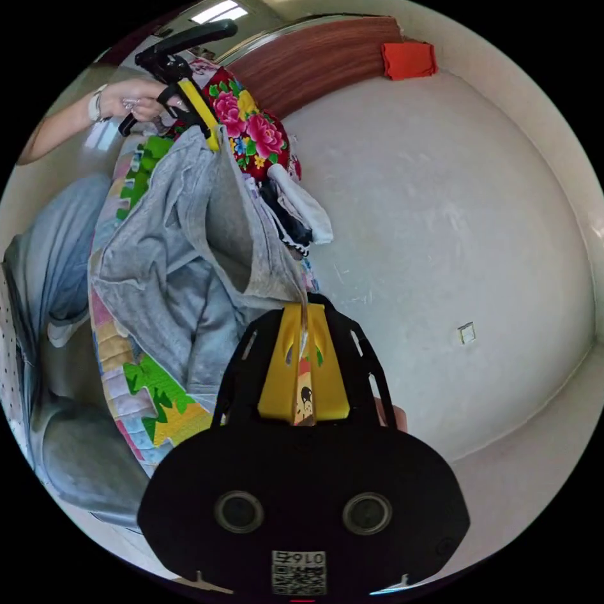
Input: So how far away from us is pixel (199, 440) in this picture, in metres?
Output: Pixel (199, 440) sits about 0.043 metres away.
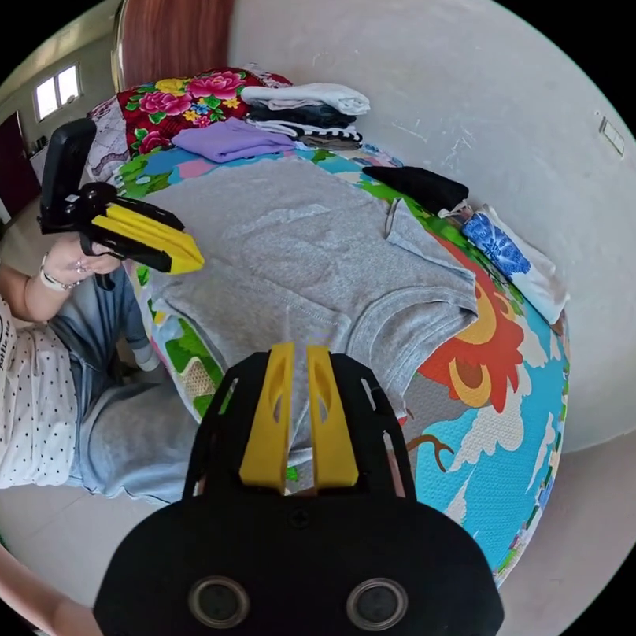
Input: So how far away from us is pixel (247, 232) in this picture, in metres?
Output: Pixel (247, 232) sits about 0.341 metres away.
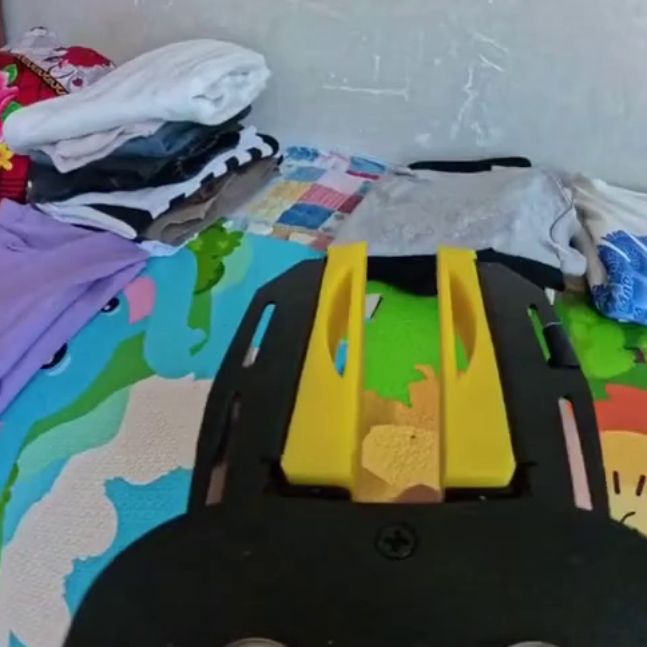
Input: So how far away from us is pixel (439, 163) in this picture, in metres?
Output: Pixel (439, 163) sits about 0.588 metres away.
